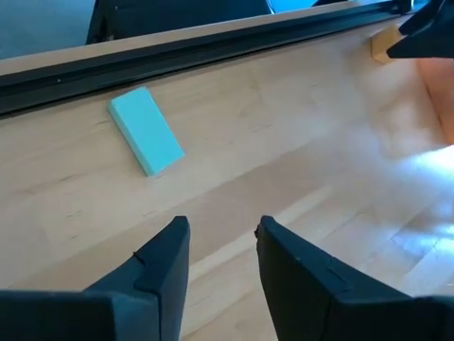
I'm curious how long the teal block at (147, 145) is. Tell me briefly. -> Somewhere around 6.1 cm.
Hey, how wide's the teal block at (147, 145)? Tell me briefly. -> About 3.3 cm.
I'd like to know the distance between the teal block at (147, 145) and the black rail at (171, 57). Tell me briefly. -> About 7.4 cm.
